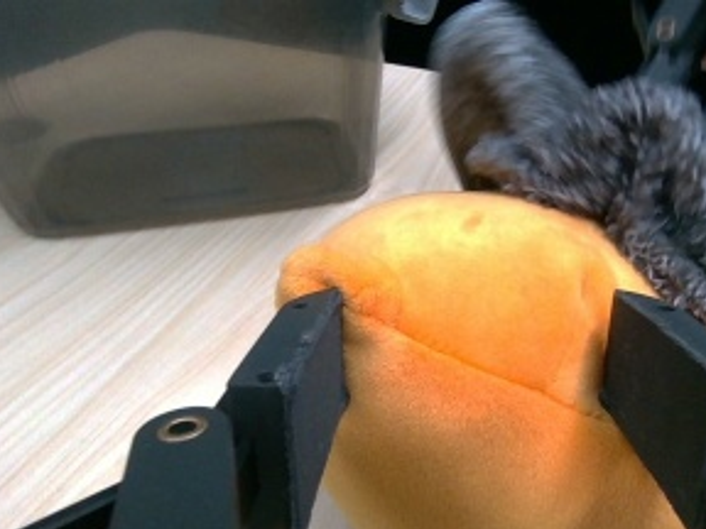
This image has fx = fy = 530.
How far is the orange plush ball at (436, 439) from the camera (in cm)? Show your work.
Actual span ~ 5.8 cm
Opposite edges: (327, 491), (602, 363)
Apparent span = sqrt((602 - 327)**2 + (491 - 363)**2) = 303 px
Depth = focal length * actual span / apparent span = 530 * 5.8 / 303 = 10.1 cm
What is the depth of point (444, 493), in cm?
9.0
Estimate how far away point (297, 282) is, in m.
0.10
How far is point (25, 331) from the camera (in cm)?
23.2
